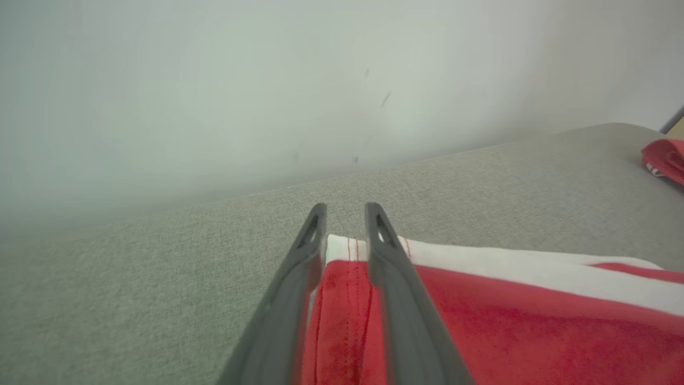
Q1. Find the real distance, not the image one, between pixel 343,57 and pixel 63,124.
[a] 270 mm [b] 389 mm [c] 811 mm [d] 562 mm
A1. a

Q2. Kindly provide the distance between pixel 318,17 and pixel 493,119.
[a] 965 mm [b] 203 mm [c] 574 mm [d] 341 mm
A2. d

Q3. How far into the scene is pixel 343,57, counting from the camera?
[a] 276 mm [b] 444 mm
A3. a

Q4. Pixel 63,124 is it farther from camera than pixel 189,163?
[a] No [b] Yes
A4. a

Q5. What's the depth to pixel 91,101?
[a] 98 mm [b] 214 mm [c] 1033 mm [d] 471 mm
A5. b

Q6. Please tell me whether pixel 277,241 or pixel 493,119 is farther from the camera.
[a] pixel 277,241 [b] pixel 493,119
A6. b

Q7. Please compute the straight-line distance between pixel 189,163 and pixel 277,241.
[a] 76 mm [b] 183 mm [c] 118 mm [d] 282 mm
A7. b

